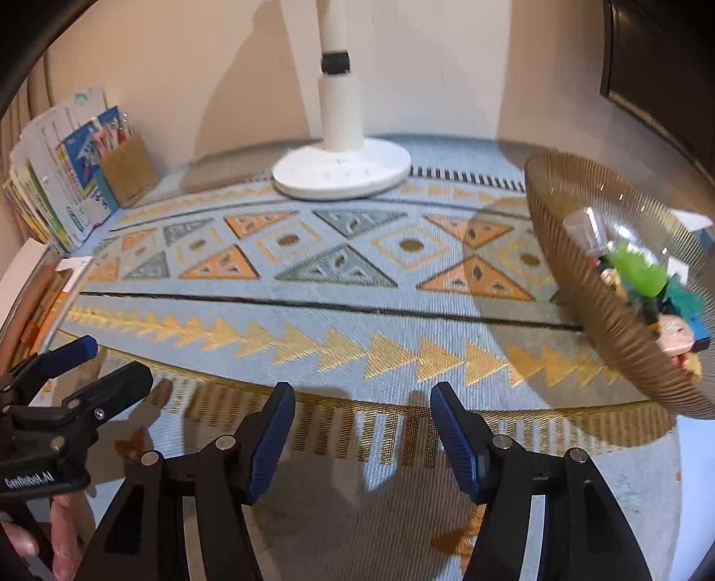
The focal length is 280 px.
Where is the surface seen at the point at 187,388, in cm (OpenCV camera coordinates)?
(-10.8, 4.5, 14.2)

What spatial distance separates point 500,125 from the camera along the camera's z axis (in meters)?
0.277

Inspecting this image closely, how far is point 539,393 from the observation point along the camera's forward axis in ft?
0.419

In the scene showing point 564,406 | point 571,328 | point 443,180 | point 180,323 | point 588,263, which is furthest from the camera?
point 443,180

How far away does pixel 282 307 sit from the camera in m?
0.174

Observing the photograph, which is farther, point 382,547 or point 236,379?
point 236,379

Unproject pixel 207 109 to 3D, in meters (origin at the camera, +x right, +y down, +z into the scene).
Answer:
(-0.247, -0.334, 0.297)

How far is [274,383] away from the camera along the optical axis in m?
0.143

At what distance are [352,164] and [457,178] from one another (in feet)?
0.391

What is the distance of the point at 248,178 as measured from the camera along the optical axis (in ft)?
0.993

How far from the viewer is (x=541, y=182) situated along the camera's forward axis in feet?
0.542

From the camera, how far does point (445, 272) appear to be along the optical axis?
0.184 meters

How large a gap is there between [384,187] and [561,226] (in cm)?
17.9

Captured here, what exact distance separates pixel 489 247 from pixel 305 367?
0.166 metres

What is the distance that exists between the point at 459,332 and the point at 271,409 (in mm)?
114

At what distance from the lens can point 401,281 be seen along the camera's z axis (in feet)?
0.595

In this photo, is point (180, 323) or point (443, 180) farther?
point (443, 180)
